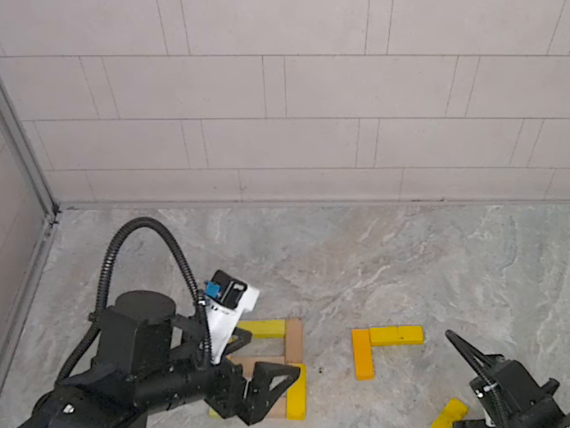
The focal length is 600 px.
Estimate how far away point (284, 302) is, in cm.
107.8
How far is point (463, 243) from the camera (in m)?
1.171
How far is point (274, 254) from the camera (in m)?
1.159
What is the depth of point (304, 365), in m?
0.998
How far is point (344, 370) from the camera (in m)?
0.991
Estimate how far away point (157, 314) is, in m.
0.554
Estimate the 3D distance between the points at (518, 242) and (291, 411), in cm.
56.3
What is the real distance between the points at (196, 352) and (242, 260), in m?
0.512
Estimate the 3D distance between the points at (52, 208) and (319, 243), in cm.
55.0
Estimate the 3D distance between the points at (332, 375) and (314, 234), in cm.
30.9
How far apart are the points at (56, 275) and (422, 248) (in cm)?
68.8
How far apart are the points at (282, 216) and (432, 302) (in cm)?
34.9
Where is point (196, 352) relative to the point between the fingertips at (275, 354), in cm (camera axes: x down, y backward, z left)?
-1.6, 8.6, 7.8
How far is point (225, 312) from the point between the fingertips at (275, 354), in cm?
12.2
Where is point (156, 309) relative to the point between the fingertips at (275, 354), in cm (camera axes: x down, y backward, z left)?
-6.9, 16.0, 10.1
